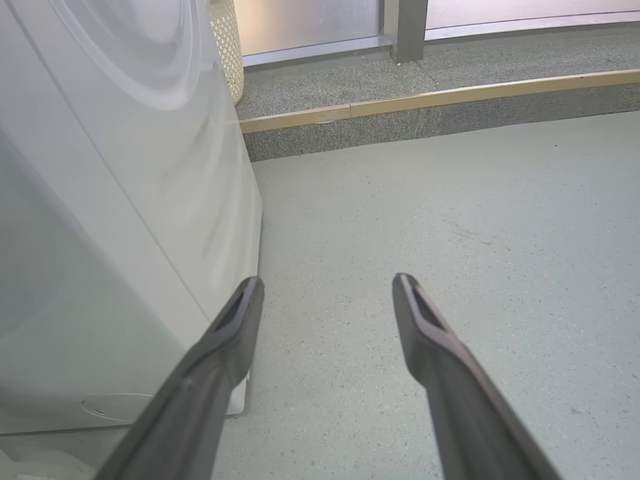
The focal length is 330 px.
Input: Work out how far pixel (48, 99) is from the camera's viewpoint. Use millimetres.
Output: 170mm.
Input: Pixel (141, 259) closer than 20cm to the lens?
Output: No.
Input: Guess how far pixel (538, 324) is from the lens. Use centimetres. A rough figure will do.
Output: 49cm.
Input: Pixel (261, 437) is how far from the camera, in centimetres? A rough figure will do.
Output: 43cm.
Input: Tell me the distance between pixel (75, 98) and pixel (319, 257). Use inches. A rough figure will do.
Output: 19in.
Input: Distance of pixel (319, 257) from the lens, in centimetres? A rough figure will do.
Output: 64cm.
